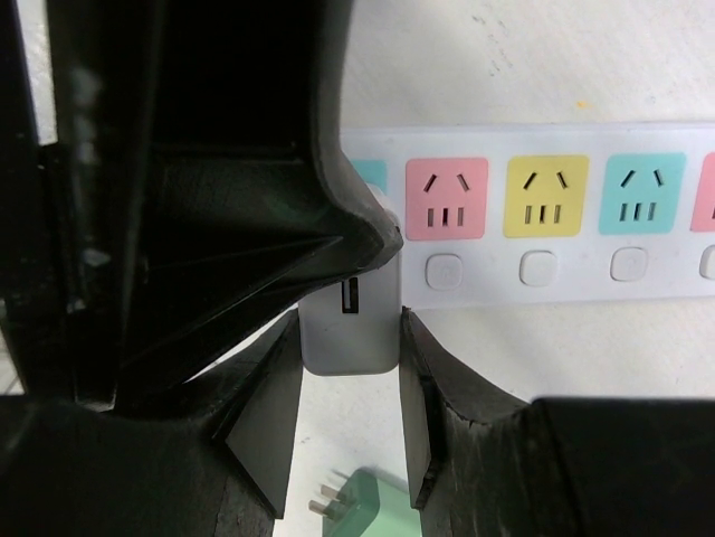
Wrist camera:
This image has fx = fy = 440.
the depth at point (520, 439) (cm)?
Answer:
4.0
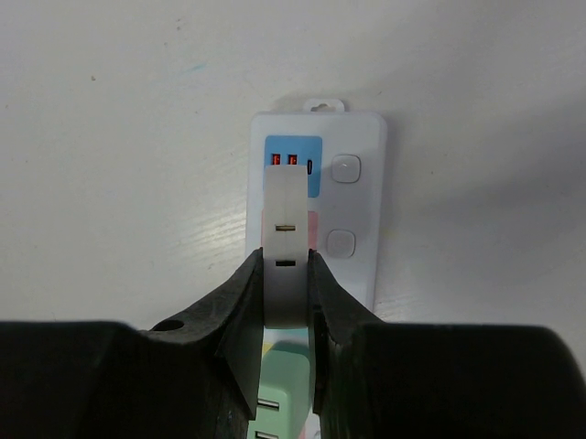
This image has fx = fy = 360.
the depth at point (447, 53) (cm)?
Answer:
20.6
